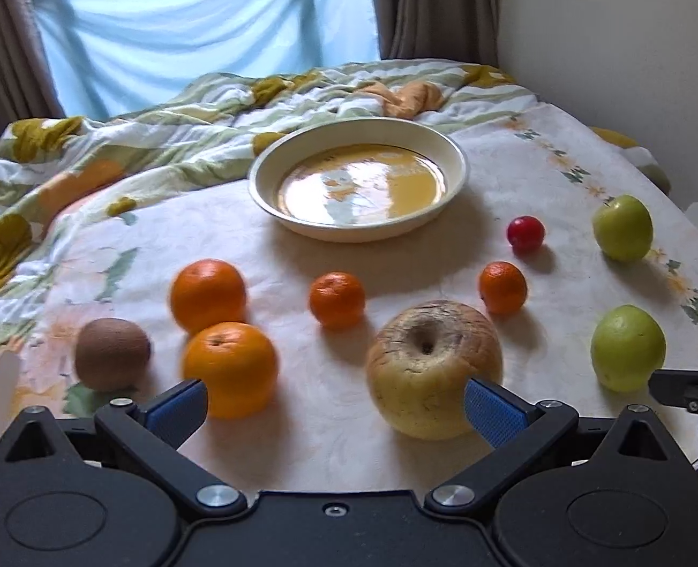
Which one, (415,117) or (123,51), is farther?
(123,51)

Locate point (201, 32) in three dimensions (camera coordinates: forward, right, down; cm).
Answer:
(120.2, -53.9, -93.8)

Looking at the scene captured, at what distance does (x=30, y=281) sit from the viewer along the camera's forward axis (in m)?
0.64

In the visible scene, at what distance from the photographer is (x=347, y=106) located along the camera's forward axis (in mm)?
823

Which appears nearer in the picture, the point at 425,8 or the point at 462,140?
the point at 462,140

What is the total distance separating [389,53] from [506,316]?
1411mm

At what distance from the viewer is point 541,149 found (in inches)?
15.88

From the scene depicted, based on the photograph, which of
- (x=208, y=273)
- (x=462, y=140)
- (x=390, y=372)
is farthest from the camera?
(x=462, y=140)

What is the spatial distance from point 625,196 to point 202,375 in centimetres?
32.6

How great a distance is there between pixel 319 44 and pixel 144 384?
149.8cm

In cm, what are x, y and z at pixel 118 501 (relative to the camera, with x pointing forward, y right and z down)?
(5.2, -3.9, 3.7)

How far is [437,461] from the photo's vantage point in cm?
19.2

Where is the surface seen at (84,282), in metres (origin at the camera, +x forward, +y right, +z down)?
(0.322, -0.252, -0.002)

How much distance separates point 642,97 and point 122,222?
106.3 centimetres

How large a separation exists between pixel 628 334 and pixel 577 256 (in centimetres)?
11.8

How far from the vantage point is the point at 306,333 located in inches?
10.25

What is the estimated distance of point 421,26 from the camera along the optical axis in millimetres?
1218

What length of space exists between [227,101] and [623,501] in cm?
118.2

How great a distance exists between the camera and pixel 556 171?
1.217ft

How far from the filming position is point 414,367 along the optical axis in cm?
17.3

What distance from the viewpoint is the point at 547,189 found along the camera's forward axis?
0.35m

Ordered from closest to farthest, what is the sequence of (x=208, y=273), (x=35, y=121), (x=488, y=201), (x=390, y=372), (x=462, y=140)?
1. (x=390, y=372)
2. (x=208, y=273)
3. (x=488, y=201)
4. (x=462, y=140)
5. (x=35, y=121)

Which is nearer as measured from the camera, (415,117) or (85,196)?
(85,196)
